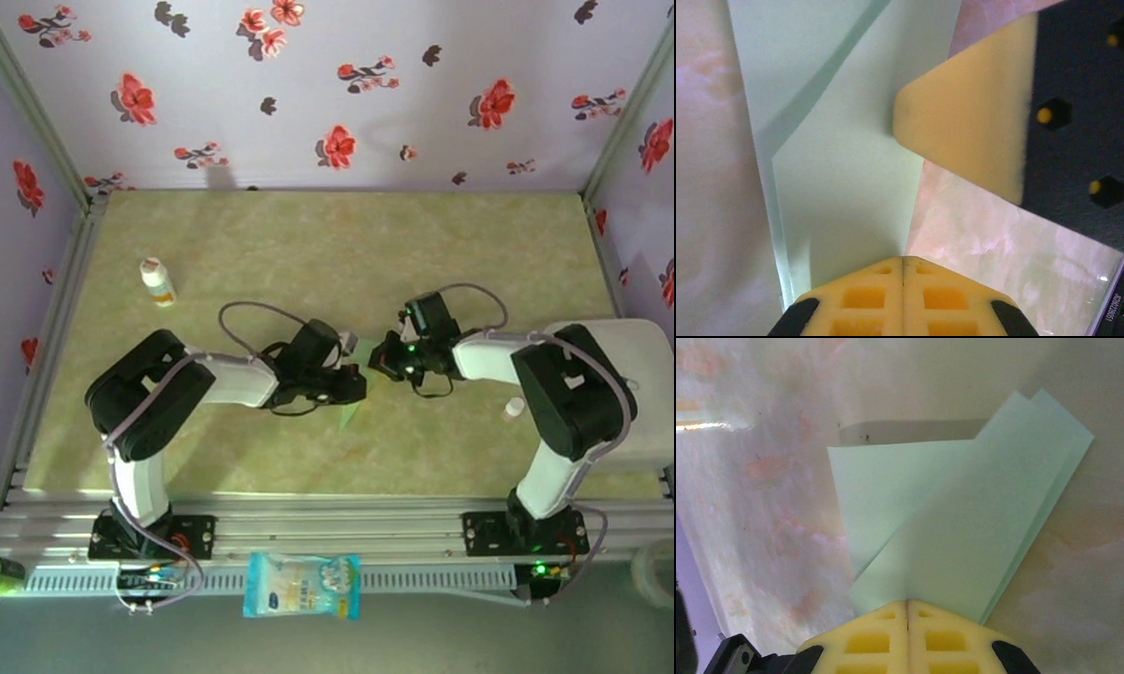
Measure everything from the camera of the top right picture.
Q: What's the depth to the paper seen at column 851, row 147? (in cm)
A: 7.5 cm.
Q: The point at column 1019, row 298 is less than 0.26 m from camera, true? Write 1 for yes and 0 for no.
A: 1
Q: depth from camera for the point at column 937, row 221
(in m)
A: 0.109 m.
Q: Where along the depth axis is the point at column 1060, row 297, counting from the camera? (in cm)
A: 20.7 cm.
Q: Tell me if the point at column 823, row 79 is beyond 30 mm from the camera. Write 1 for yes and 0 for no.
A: 1
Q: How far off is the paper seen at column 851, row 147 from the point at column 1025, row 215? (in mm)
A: 125 mm.
